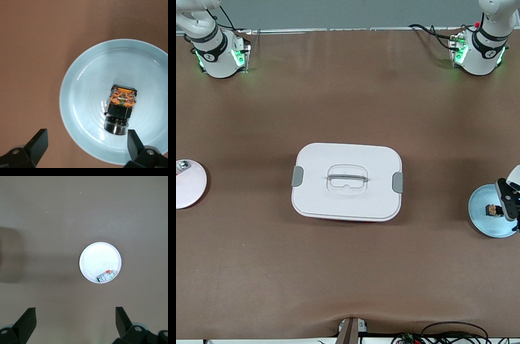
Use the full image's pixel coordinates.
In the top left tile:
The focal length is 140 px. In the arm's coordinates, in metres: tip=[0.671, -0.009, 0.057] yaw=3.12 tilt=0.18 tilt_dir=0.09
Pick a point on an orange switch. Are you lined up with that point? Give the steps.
Orange switch: pixel (121, 107)
Where the gripper would land: (95, 121)
Offset right in the image ≈ 0.040 m
Offset up in the image ≈ 0.032 m
Image right, in the arm's axes = (cos(yaw), sin(yaw)) = (cos(3.12), sin(3.12)) = (-1.000, 0.022)
Image up, in the arm's axes = (-sin(yaw), cos(yaw)) = (-0.022, -1.000)
Move = offset right × image right + offset up × image up = 0.040 × (-1.000, 0.022) + 0.032 × (-0.022, -1.000) = (-0.041, -0.031) m
Target = tip + move = (0.671, -0.009) + (-0.041, -0.031) = (0.630, -0.040) m
Distance to move = √((-0.041)² + (-0.031)²) = 0.051 m
Lined up (within 0.02 m)? 0.051 ≥ 0.02, so no
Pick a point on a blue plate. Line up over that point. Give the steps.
Blue plate: pixel (85, 87)
Where the gripper would land: (95, 121)
Offset right in the image ≈ -0.014 m
Offset up in the image ≈ 0.054 m
Image right, in the arm's axes = (cos(yaw), sin(yaw)) = (cos(3.12), sin(3.12)) = (-1.000, 0.022)
Image up, in the arm's axes = (-sin(yaw), cos(yaw)) = (-0.022, -1.000)
Move = offset right × image right + offset up × image up = -0.014 × (-1.000, 0.022) + 0.054 × (-0.022, -1.000) = (0.013, -0.054) m
Target = tip + move = (0.671, -0.009) + (0.013, -0.054) = (0.684, -0.063) m
Distance to move = √(0.013² + (-0.054)²) = 0.056 m
Lined up before the move (within 0.02 m)? 0.056 ≥ 0.02, so no
